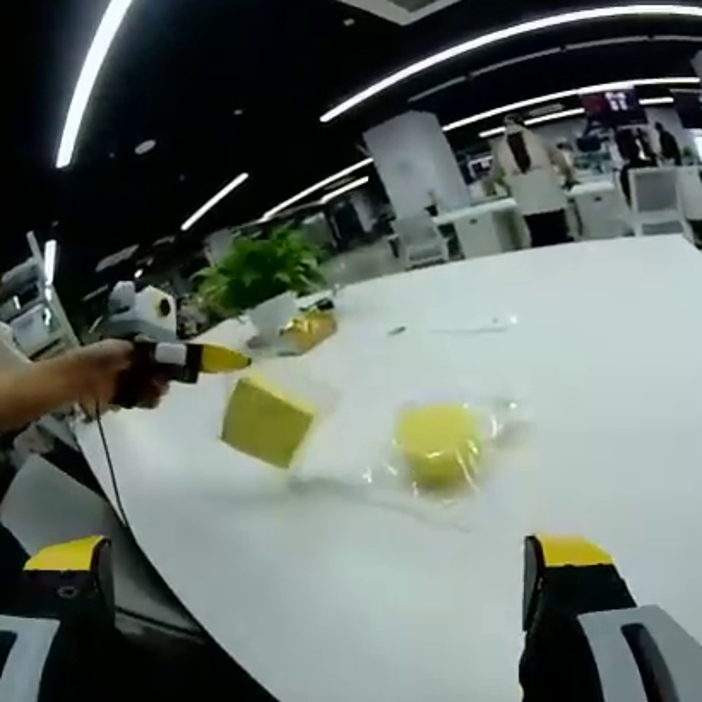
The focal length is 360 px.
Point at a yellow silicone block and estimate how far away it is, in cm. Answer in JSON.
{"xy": [266, 423], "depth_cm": 35.3}
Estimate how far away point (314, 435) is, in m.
0.486
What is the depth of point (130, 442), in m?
0.817
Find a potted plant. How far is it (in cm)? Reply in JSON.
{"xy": [262, 278], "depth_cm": 94.8}
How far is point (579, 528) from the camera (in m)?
0.193
